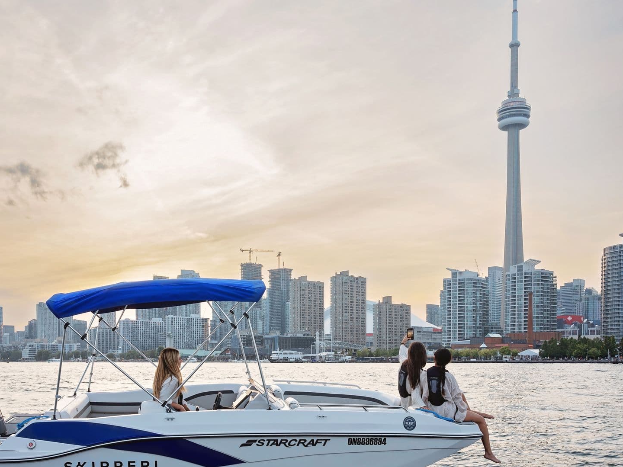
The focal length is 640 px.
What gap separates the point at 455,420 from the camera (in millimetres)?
6943

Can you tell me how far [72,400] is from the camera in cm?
735

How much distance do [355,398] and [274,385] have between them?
1322 millimetres

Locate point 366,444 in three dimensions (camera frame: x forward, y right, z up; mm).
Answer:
(6506, 557, -2159)

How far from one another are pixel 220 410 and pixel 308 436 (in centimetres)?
93

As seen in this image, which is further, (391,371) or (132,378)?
(391,371)

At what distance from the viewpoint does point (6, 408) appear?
20.5 metres

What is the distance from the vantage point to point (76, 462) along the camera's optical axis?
610 cm

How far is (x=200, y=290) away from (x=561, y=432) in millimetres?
11184

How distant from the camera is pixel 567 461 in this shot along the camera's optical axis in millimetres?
11065

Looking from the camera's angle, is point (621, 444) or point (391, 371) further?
point (391, 371)

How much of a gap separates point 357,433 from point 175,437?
1819 mm

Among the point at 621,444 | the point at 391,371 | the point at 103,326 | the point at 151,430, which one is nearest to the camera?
the point at 151,430

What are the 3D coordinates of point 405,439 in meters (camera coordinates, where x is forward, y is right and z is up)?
(6.59, 0.96, -2.13)

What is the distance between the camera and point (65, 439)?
6132mm

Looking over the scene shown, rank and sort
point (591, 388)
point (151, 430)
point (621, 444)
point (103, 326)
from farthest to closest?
1. point (591, 388)
2. point (621, 444)
3. point (103, 326)
4. point (151, 430)

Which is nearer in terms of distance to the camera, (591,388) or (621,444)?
(621,444)

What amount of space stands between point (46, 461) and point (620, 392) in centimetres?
2879

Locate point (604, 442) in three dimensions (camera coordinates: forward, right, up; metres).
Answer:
(13.11, 5.97, -4.27)

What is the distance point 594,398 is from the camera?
2501 cm

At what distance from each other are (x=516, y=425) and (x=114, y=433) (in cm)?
1221

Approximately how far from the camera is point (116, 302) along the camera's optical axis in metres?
6.58

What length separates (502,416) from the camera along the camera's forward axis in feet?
59.5
